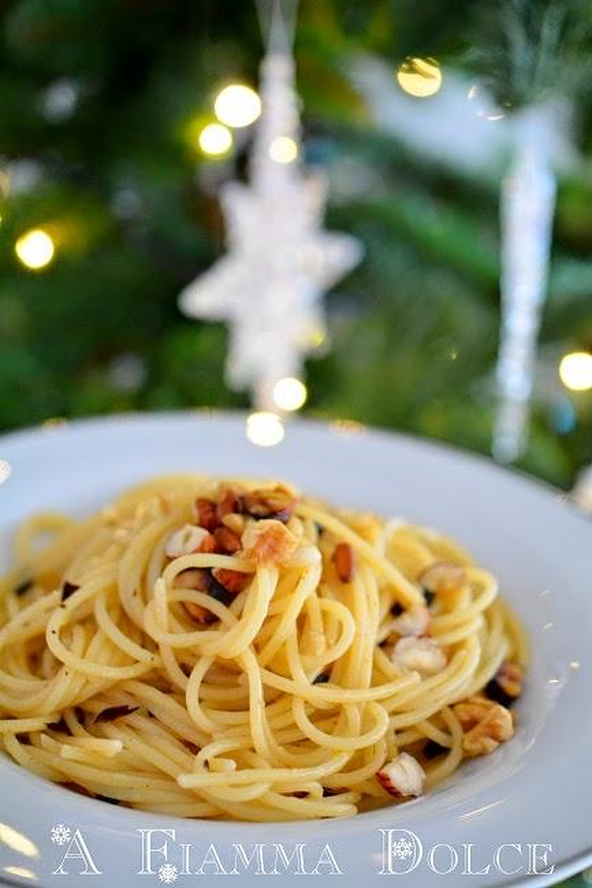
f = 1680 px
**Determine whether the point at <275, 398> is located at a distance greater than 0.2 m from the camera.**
yes

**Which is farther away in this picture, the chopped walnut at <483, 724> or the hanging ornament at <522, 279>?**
the hanging ornament

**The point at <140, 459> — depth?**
0.49 m

